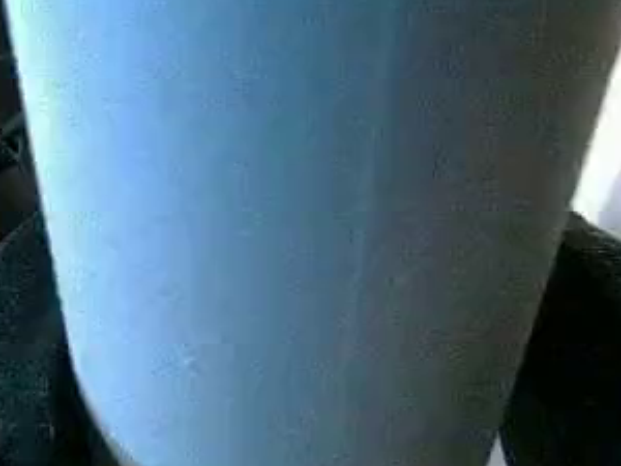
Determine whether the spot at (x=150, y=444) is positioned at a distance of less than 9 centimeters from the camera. Yes
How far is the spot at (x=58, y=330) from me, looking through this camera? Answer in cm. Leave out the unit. 7.4
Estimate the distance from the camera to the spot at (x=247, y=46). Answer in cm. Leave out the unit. 4.8
